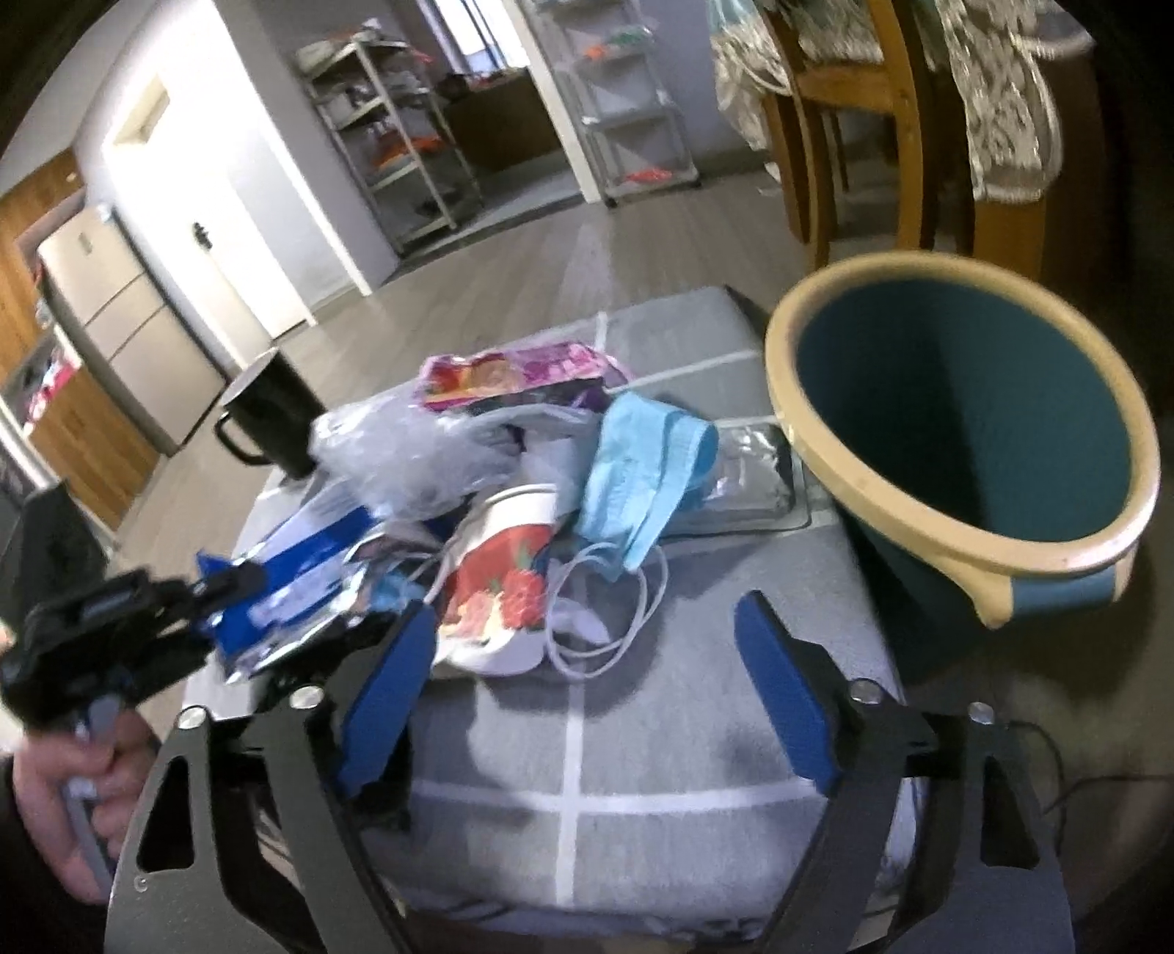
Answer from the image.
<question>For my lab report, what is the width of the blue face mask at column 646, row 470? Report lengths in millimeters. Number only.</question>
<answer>54</answer>
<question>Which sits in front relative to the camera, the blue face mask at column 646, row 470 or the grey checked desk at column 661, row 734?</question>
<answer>grey checked desk</answer>
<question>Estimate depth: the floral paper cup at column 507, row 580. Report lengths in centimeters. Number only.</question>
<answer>17.7</answer>
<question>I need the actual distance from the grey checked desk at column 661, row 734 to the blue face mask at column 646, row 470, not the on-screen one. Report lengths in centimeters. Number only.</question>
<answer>11.3</answer>
